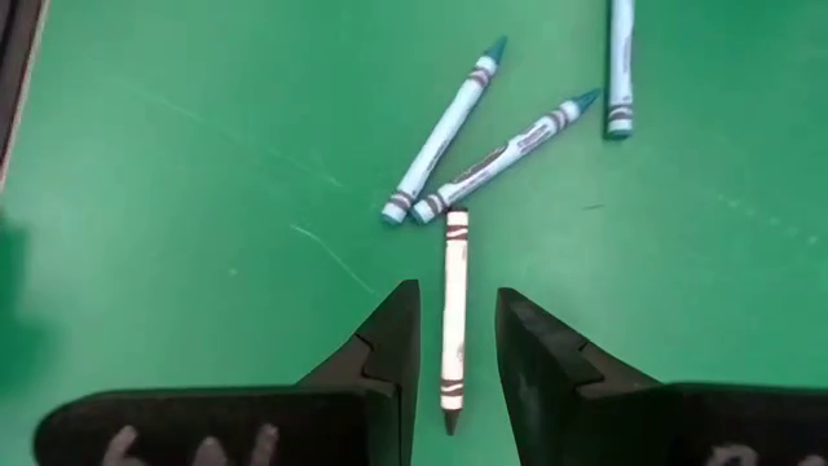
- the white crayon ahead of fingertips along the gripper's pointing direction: 52 millimeters
